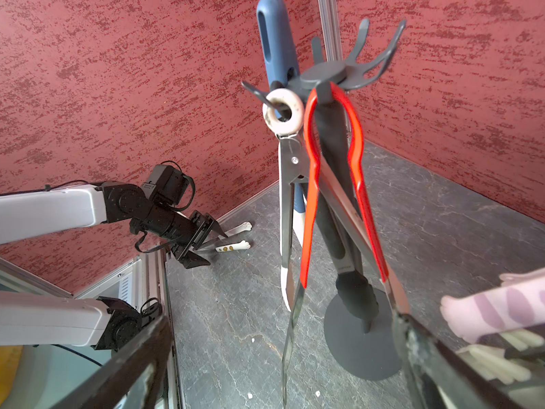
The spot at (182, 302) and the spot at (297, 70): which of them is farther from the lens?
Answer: the spot at (182, 302)
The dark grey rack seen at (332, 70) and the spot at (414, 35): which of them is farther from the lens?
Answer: the spot at (414, 35)
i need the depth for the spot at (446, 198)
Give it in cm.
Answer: Its depth is about 50.4 cm.
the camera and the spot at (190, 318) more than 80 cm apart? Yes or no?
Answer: no
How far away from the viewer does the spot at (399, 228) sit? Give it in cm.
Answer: Somewhere near 49.7 cm.
